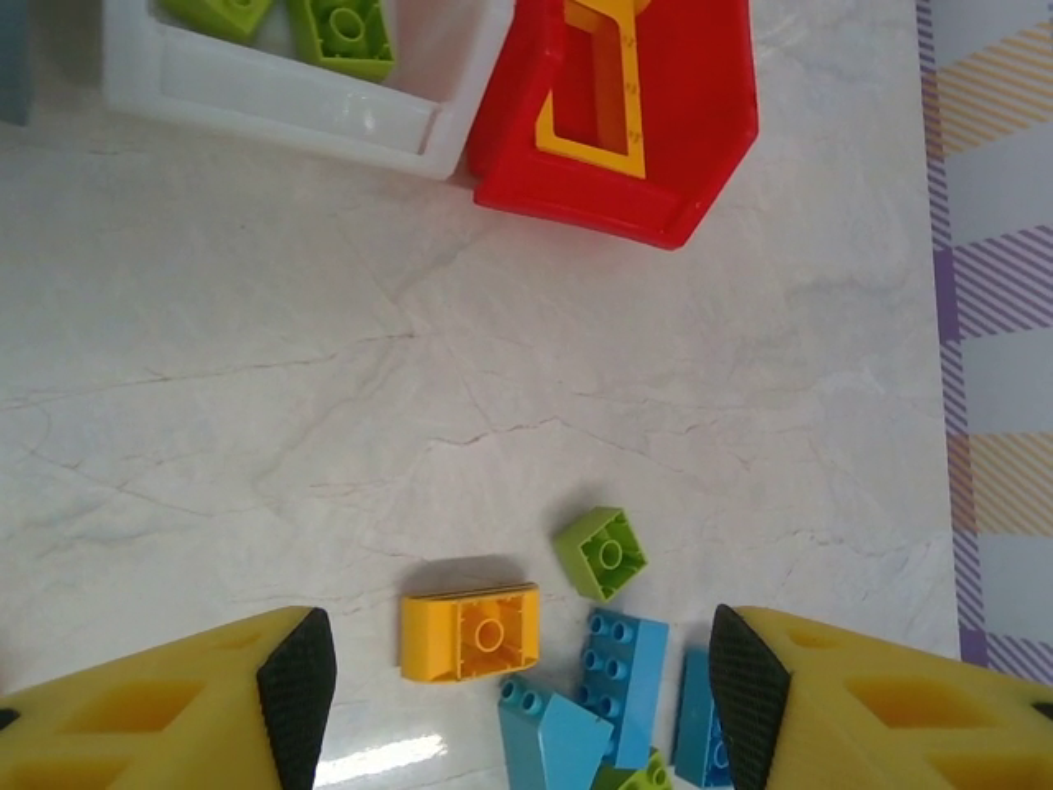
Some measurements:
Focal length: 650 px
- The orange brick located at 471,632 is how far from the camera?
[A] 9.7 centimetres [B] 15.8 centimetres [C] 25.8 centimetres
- C
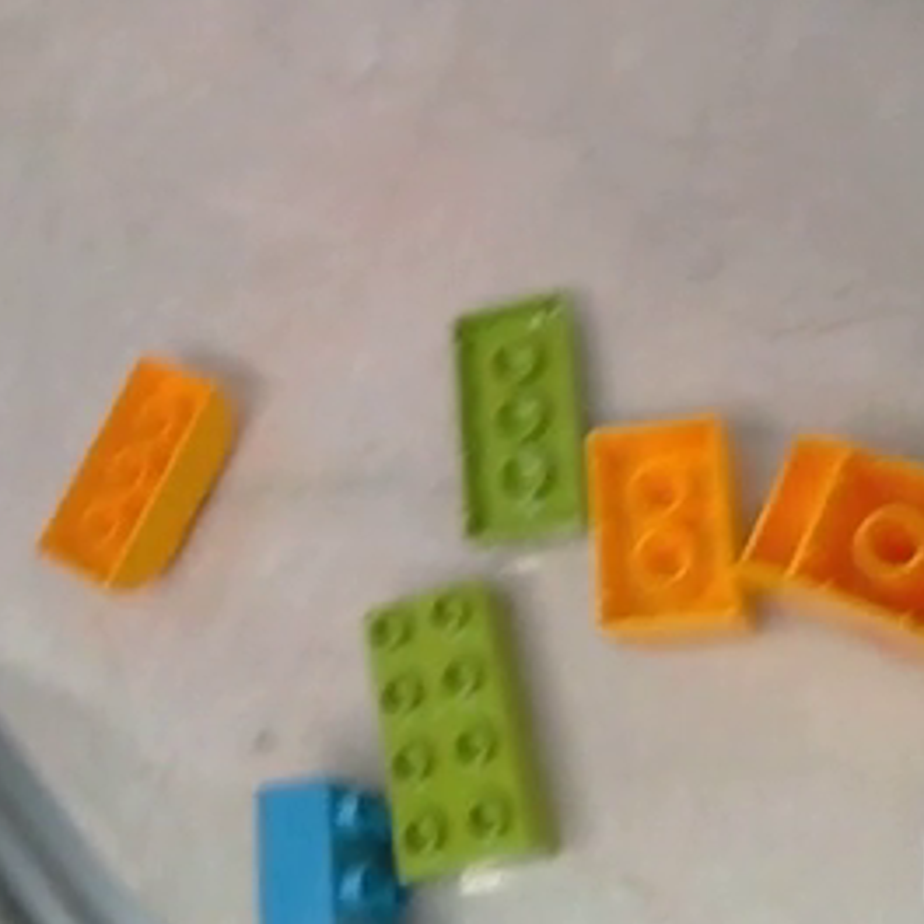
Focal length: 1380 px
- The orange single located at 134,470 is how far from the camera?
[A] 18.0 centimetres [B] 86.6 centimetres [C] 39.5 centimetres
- C
